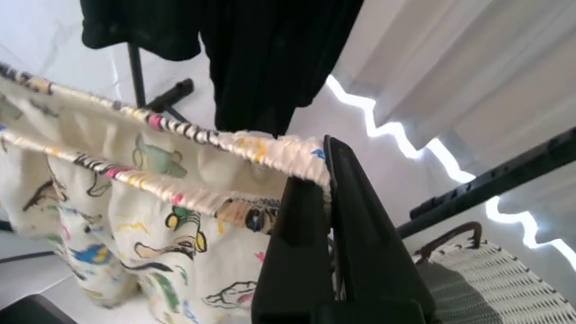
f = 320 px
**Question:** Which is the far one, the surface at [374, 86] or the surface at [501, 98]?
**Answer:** surface at [374, 86]

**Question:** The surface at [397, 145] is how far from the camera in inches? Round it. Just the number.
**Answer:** 49

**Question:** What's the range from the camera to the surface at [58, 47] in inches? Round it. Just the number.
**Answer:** 40

